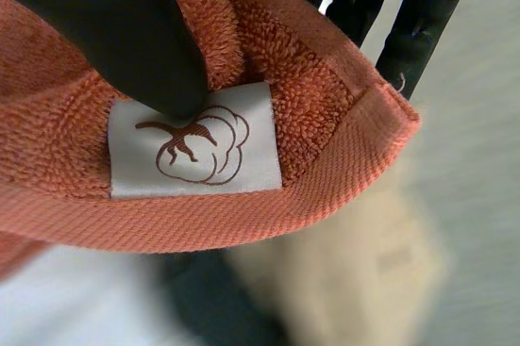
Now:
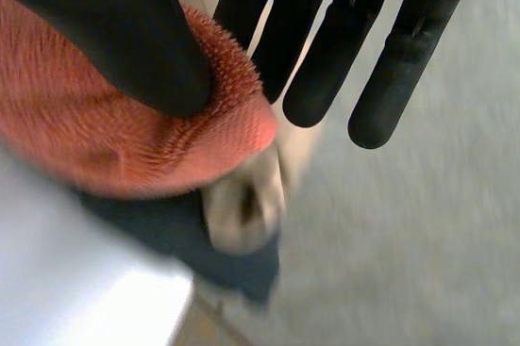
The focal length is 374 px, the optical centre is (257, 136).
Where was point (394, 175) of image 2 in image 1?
[468, 332]
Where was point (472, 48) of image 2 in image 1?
out of view
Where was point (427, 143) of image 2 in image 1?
[517, 316]
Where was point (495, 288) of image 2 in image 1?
out of view
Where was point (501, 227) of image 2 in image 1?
out of view
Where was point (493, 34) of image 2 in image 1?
out of view
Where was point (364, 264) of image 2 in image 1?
out of view
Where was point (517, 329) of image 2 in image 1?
out of view
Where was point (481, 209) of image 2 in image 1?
out of view
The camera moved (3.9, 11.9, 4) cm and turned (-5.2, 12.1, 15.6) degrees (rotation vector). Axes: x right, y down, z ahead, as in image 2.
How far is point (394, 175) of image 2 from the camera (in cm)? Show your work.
Same point in image 1: (468, 332)
Lens distortion: small
With the camera's turn undone = (468, 332) rotated by (5.2, -12.1, -15.6) degrees = (403, 230)
Disparity in y = 230 - 175 = 55 px
Pixels from centre = 230 - 136 = 94 px
Depth = (focal length × move down - pixels from centre × move ahead) / disparity = (374 × 11.9 - 94 × 4) / 55 = (4450.6 - 376) / 55 = 4074.6 / 55 = 74.1 cm
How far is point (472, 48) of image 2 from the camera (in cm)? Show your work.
Same point in image 1: out of view, so can't triangulate
Estimated depth ≈ 57.8 cm
